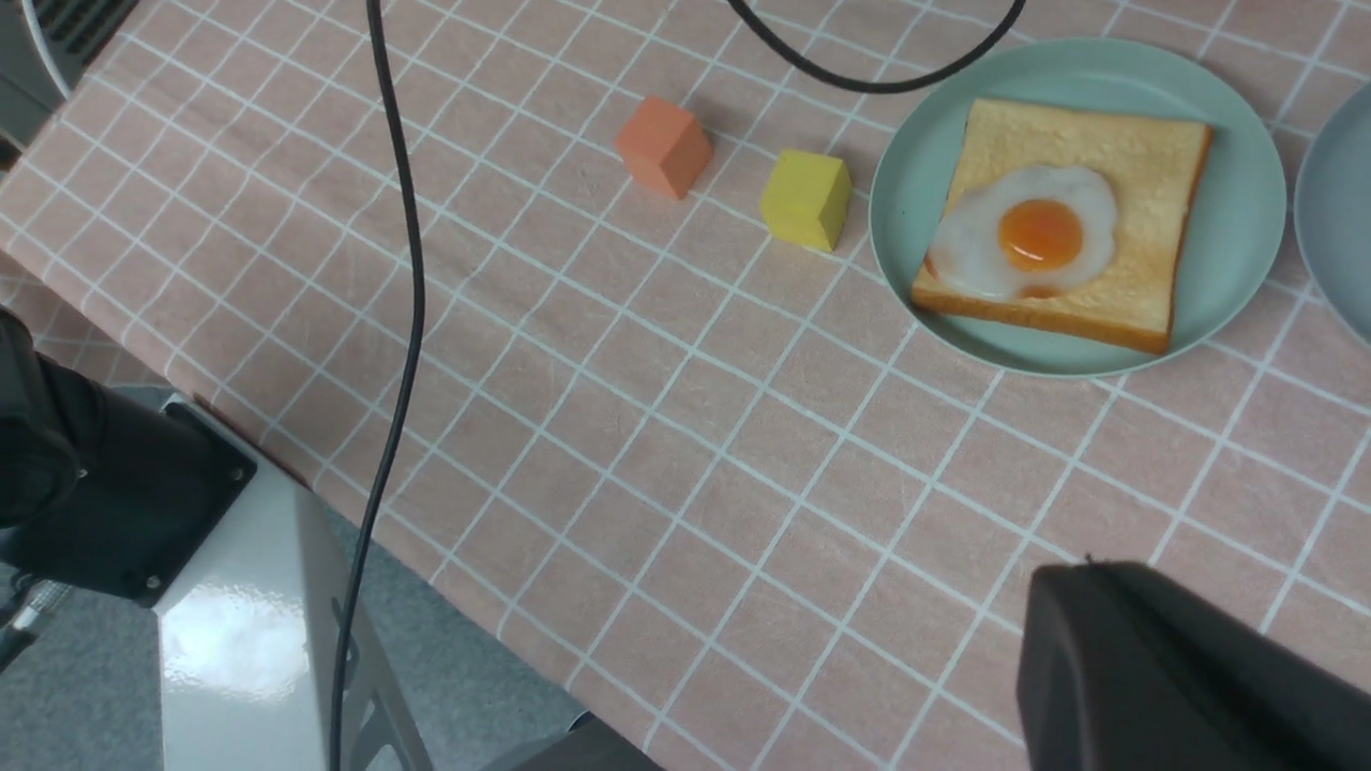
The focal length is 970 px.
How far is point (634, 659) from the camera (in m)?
0.47
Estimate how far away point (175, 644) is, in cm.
51.8
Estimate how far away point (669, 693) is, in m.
0.46
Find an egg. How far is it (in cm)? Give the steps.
Pixel: (1022, 242)
Edges: (933, 238), (1114, 225)
Size in pixels = √((1114 − 933)² + (238 − 225)²) = 181 px
Physical size ≈ 8.1 cm
Depth = focal length × physical size ÷ size in pixels = 970 × 8.1 ÷ 181 = 43.4 cm
